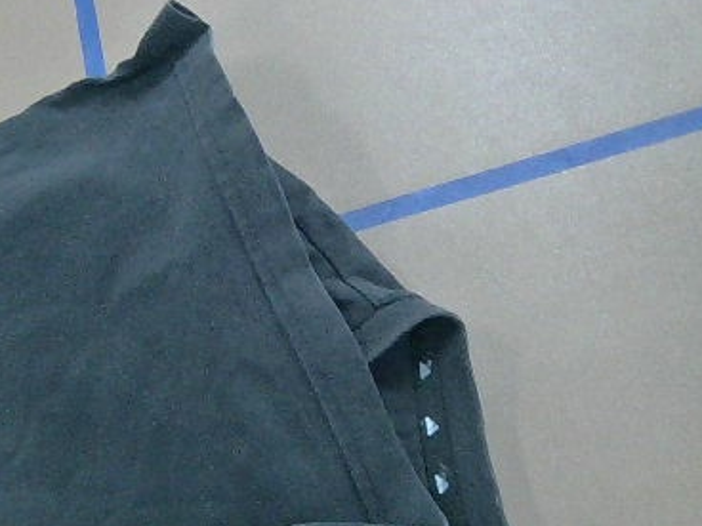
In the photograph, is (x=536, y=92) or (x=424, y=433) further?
(x=536, y=92)

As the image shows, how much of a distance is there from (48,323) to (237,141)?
105mm

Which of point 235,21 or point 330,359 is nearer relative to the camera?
point 330,359

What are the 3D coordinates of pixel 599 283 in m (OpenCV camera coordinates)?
(0.092, 0.008, 0.333)

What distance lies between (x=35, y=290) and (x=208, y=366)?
0.08m

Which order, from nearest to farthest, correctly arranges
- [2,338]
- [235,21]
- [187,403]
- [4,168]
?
[187,403], [2,338], [4,168], [235,21]

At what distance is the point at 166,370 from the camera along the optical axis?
324 mm

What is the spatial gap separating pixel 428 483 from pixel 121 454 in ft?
0.36

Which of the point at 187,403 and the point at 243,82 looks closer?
the point at 187,403

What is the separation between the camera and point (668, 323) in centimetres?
32.2

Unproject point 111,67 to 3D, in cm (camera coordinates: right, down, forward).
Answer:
(-11.4, -9.3, 41.6)

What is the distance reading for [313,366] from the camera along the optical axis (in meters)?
0.31

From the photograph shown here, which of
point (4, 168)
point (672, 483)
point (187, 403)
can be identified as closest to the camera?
point (672, 483)

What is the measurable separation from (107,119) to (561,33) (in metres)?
0.20

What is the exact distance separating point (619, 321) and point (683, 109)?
0.318 ft

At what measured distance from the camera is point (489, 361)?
1.065 feet

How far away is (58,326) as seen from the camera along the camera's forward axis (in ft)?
1.10

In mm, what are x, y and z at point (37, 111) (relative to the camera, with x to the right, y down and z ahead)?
(-146, -71, 403)

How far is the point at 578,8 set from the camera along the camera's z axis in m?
0.39

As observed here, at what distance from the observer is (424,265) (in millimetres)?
345

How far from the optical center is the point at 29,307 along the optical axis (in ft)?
1.12

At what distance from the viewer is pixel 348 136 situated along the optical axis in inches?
14.89

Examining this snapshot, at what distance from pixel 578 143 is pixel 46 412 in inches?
9.16
